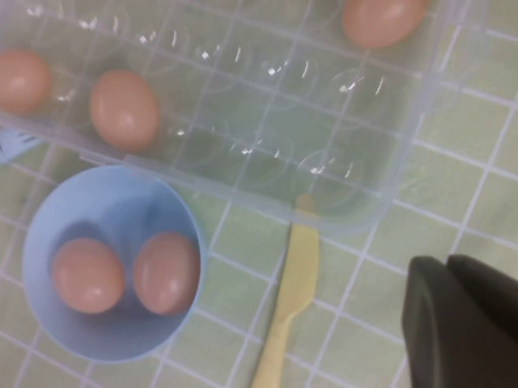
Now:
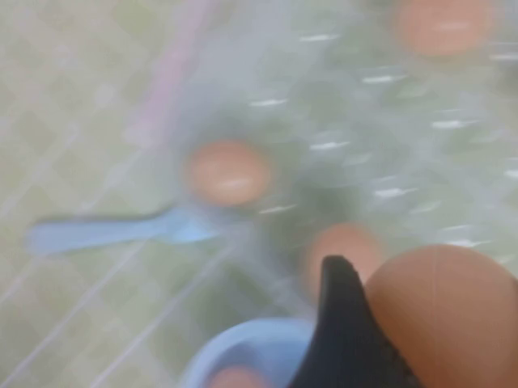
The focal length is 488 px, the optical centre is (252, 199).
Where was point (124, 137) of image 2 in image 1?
out of view
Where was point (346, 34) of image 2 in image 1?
out of view
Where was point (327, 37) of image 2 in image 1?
out of view
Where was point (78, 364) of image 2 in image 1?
out of view
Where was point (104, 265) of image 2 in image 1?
out of view
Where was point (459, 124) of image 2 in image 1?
out of view
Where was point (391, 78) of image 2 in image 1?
out of view
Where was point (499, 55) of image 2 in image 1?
out of view
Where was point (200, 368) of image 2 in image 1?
[43, 262]
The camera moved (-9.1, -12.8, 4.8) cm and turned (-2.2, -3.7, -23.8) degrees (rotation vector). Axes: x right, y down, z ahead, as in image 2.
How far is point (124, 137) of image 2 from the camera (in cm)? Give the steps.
Same point in image 1: out of view, so can't triangulate
Depth ≈ 37.5 cm
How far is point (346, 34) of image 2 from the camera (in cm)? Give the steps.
Same point in image 1: out of view, so can't triangulate
Depth ≈ 33.2 cm
